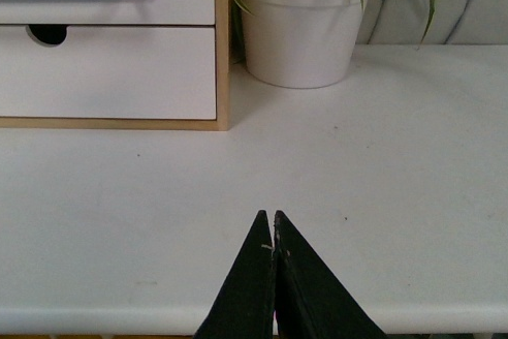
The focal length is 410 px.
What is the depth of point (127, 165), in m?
0.396
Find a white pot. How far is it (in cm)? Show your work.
Pixel: (300, 30)
Opposite edges: (244, 31), (355, 40)
Apparent size = sqrt((355 - 244)^2 + (40 - 31)^2) = 111 px
Actual size ≈ 14.0 cm
Distance from the camera = focal length * actual size / apparent size = 410 * 14.0 / 111 = 51.7 cm
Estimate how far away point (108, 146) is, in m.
0.422
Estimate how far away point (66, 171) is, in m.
0.389
